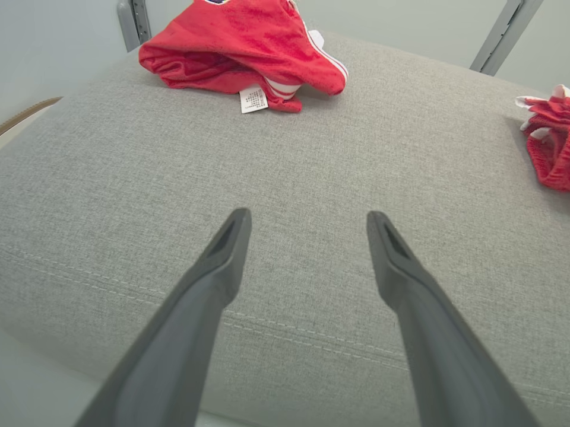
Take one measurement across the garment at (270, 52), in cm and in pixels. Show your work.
Actual size ≈ 17.5 cm
Edges: (163, 29), (345, 68)
Size in pixels = √((345 − 163)² + (68 − 29)²) = 186 px
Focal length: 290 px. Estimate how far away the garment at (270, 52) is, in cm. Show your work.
Depth = focal length × actual size ÷ size in pixels = 290 × 17.5 ÷ 186 = 27.3 cm
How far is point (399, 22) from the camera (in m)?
0.754
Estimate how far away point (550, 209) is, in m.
0.256
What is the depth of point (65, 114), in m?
0.260
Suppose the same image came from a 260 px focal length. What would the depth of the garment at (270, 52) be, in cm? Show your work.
Depth = focal length × actual size ÷ size in pixels = 260 × 17.5 ÷ 186 = 24.5 cm
